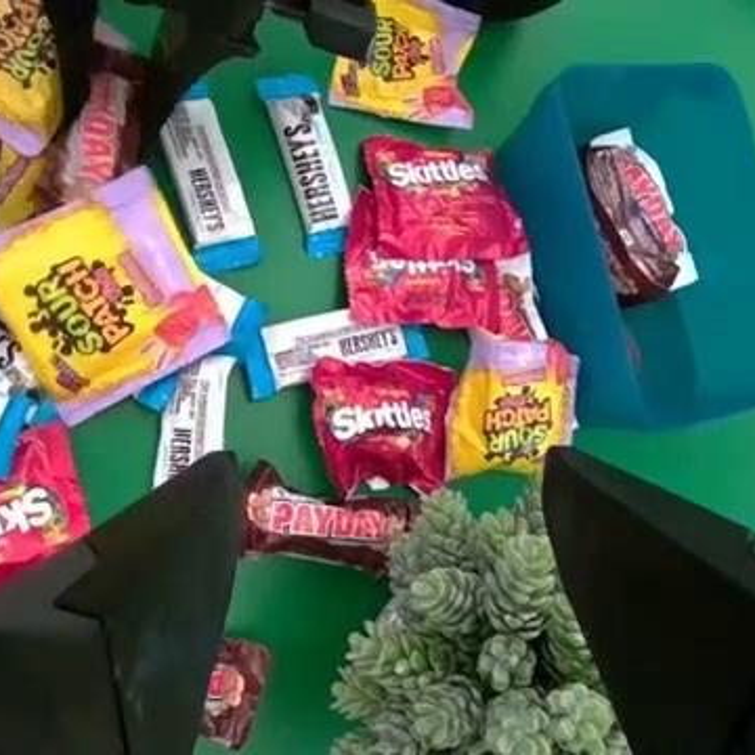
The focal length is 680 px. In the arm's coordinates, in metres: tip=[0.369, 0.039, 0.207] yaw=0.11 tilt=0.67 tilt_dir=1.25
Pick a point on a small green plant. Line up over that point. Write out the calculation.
Small green plant: pixel (462, 609)
Spot straight below the gripper: (195, 528)
Offset right in the image ≈ 0.074 m
Offset up in the image ≈ -0.028 m
Image right, in the arm's axes = (cos(yaw), sin(yaw)) = (cos(0.11), sin(0.11)) = (0.994, 0.110)
Image up, in the arm's axes = (-sin(yaw), cos(yaw)) = (-0.110, 0.994)
Move = offset right * image right + offset up * image up = 0.074 * (0.994, 0.110) + (-0.028) * (-0.110, 0.994) = (0.077, -0.020) m
Goal = tip + move = (0.369, 0.039) + (0.077, -0.020) = (0.446, 0.019) m
Distance to move = sqrt(0.077^2 + (-0.020)^2) = 0.080 m
Lined up already (within 0.02 m)? 0.080 >= 0.02, so no
